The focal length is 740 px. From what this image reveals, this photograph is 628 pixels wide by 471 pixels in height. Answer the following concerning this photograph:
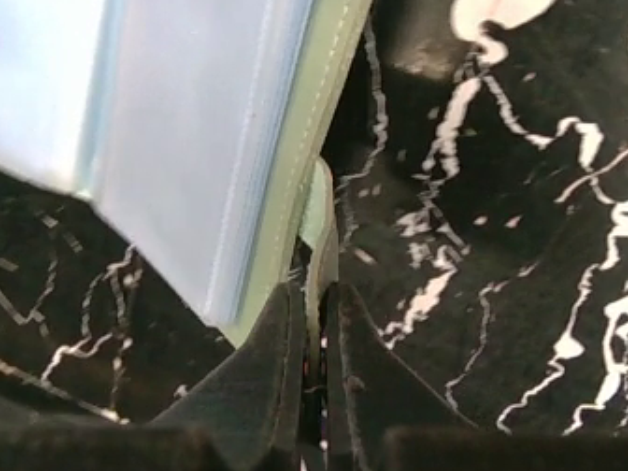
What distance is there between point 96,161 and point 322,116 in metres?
0.087

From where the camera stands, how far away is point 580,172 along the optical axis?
0.177 metres

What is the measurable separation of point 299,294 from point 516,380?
0.316 feet

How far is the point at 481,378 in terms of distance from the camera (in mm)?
212

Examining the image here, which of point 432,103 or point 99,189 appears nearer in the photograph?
point 432,103

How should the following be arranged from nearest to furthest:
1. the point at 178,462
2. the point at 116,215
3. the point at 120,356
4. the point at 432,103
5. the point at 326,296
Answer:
the point at 178,462 < the point at 326,296 < the point at 432,103 < the point at 116,215 < the point at 120,356

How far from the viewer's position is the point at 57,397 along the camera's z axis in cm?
27.9

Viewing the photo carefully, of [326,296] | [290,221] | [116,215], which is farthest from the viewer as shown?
[116,215]

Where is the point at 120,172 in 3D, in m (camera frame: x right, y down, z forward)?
(-0.053, -0.017, 0.202)

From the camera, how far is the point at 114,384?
0.263 m

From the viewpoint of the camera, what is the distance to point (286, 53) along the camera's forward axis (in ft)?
0.485

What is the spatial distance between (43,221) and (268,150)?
0.378ft

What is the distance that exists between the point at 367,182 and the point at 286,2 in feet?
0.211

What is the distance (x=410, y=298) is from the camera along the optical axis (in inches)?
8.18

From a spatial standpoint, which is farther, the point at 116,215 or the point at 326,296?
the point at 116,215

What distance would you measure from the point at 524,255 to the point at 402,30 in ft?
0.216

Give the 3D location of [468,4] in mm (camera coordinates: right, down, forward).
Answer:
(36, -54, 168)

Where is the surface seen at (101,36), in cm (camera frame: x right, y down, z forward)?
(-5.6, -5.2, 19.1)

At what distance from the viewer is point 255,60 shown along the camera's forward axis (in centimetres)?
15.4

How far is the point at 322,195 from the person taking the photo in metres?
0.156

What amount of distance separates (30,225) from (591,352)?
7.01 inches

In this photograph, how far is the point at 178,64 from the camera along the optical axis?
17.4cm
